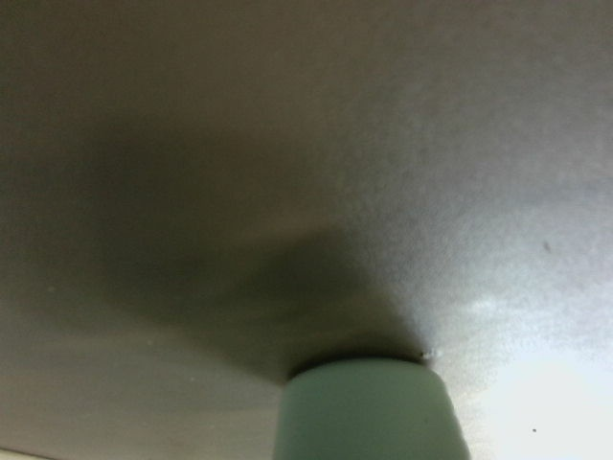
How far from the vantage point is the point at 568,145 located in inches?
2.68

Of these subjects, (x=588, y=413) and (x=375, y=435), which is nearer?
(x=375, y=435)

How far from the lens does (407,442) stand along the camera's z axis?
115mm

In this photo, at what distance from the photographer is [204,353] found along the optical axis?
13.5 cm

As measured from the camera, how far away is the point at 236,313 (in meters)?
0.11

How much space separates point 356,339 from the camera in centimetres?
12.8

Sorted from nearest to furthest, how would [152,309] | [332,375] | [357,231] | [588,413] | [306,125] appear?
1. [306,125]
2. [357,231]
3. [152,309]
4. [332,375]
5. [588,413]

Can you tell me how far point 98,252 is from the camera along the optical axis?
89mm

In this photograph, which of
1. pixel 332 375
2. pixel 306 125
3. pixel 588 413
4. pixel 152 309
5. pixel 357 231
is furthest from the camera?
pixel 588 413

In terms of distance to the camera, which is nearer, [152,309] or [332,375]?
[152,309]

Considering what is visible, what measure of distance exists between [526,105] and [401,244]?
36 millimetres

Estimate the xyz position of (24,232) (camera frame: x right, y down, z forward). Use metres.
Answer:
(-0.054, 0.001, 0.084)

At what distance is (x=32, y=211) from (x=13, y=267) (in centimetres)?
2.3

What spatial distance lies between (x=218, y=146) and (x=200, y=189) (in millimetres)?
11

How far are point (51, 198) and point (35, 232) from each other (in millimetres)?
12

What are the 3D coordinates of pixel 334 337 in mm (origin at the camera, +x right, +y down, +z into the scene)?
(8, 31, 127)

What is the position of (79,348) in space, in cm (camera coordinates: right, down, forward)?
(-6.7, 3.5, 12.9)

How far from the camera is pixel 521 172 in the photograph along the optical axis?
7.3 cm

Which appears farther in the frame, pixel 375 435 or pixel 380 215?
pixel 375 435

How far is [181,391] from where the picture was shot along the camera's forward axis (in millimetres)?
165

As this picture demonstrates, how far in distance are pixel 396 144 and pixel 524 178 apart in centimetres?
2.4

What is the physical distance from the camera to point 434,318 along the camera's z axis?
0.386 feet

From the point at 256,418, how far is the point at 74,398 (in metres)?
0.08
